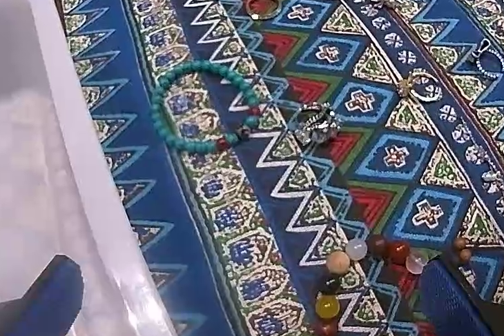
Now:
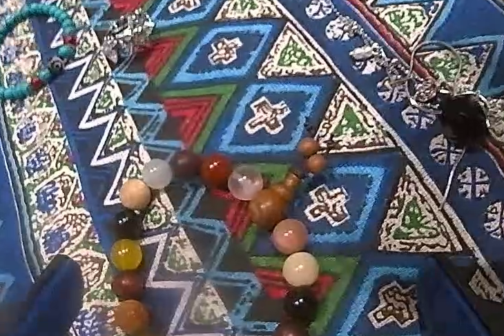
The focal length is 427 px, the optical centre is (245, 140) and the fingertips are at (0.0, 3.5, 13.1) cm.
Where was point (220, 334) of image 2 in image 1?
out of view
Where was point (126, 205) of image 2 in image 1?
[333, 271]
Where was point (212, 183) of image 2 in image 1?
[391, 259]
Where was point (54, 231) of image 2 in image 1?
[252, 282]
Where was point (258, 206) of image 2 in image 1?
[421, 278]
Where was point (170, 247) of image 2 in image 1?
[361, 303]
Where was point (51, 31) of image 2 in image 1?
[227, 93]
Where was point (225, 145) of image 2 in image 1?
[398, 231]
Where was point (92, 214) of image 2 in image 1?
[290, 272]
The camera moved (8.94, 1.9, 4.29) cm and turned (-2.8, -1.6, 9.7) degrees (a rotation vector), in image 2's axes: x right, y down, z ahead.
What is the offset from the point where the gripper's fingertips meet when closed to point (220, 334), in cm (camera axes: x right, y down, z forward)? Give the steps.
In image 1: out of view, so can't triangulate
Depth ≈ 11.6 cm
Right of the camera ≈ -0.7 cm
Down from the camera ≈ 5.7 cm
From the fingertips = (right, down, depth) − fingertips = (-0.7, 5.7, 11.6) − (0.0, 3.5, 13.1) = (-0.7, 2.2, -1.5) cm
If I closed now, would that point be between the fingertips? maybe
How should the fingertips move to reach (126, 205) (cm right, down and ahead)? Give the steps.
In image 1: (333, 271)
Lens distortion: small
With the camera's turn undone = (333, 271) rotated by (2.8, 1.6, -9.7) degrees = (363, 232)
Parallax in x = 363 − 126 = 237 px
Pixels from centre = 363 − 245 = 118 px
Depth = (focal length × move right − pixels from centre × move ahead) / parallax = (427 × 8.94 − 118 × 4.29) / 237 = (3817.38 − 506.22) / 237 = 3311.16 / 237 = 14.0 cm
Right of the camera ≈ -4.1 cm
Down from the camera ≈ 2.2 cm
From the fingertips = (right, down, depth) − fingertips = (-4.1, 2.2, 14.0) − (0.0, 3.5, 13.1) = (-4.1, -1.3, 0.9) cm
If I closed now, would that point be between the fingertips? maybe
